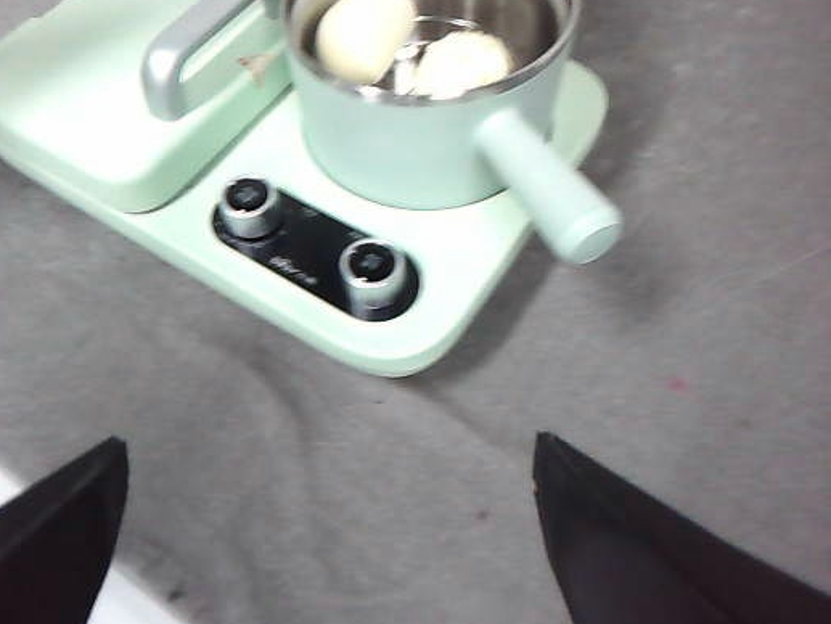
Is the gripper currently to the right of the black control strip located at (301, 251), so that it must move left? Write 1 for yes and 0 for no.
1

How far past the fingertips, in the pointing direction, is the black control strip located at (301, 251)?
11.0 inches

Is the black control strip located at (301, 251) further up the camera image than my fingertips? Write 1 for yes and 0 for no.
1

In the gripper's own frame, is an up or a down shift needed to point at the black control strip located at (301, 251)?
down

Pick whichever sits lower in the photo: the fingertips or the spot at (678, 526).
the spot at (678, 526)

